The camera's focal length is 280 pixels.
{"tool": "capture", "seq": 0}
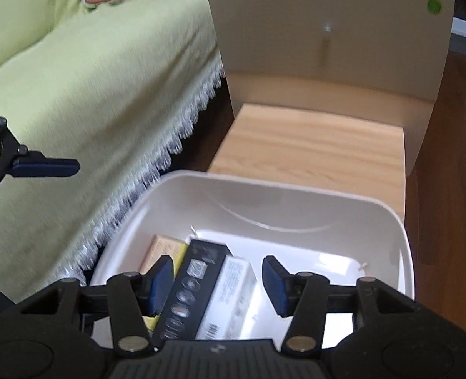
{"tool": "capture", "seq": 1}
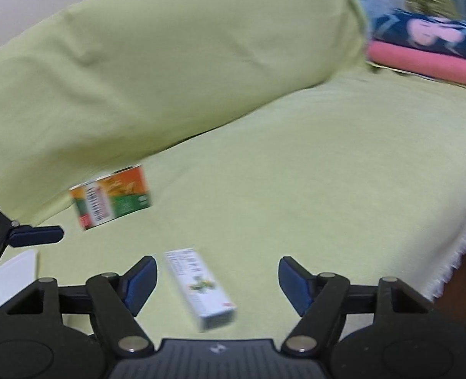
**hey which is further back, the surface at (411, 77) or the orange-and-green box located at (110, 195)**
the surface at (411, 77)

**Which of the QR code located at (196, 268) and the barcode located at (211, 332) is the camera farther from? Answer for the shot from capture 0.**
the QR code

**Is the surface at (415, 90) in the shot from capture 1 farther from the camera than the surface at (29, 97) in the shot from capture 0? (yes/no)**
yes

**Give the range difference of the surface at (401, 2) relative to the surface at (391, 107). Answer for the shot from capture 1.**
about 0.338m

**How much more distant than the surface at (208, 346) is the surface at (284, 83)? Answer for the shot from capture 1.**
about 0.745m

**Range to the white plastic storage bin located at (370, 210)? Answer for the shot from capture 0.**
about 0.269m

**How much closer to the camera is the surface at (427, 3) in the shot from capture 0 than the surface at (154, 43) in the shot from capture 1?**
0.328m

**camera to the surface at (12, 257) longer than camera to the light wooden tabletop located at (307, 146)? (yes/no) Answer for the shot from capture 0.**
no

